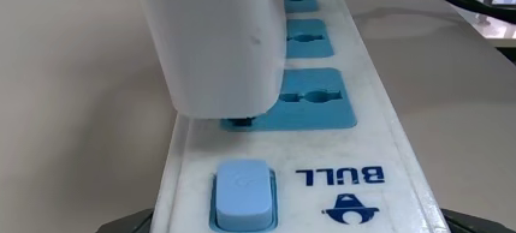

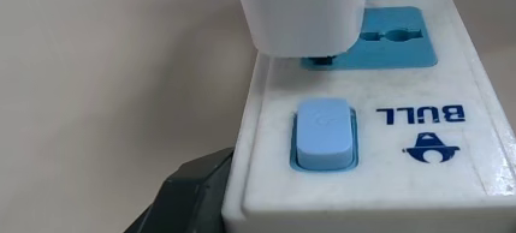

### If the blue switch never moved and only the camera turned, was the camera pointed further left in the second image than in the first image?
Yes

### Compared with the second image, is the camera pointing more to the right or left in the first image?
Right

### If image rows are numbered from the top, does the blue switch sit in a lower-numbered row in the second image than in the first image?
Yes

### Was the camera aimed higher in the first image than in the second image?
Yes

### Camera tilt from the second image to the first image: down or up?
Up

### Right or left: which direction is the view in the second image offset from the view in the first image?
Left

